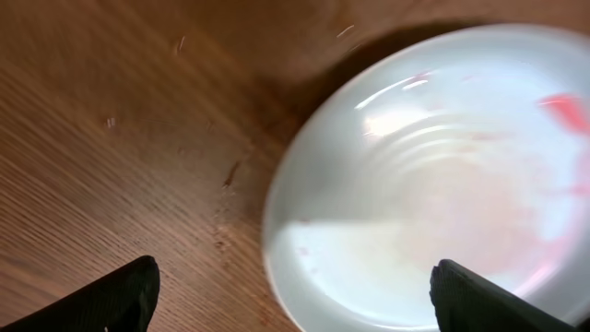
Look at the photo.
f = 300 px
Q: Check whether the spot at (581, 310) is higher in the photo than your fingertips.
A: no
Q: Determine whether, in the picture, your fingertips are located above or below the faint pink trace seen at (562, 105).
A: below
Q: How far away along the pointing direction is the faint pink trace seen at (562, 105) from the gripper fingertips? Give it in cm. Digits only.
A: 6.6
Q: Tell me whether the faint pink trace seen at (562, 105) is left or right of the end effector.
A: right
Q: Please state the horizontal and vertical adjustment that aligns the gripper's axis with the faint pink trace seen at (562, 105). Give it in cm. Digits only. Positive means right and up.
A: (12.5, 3.7)
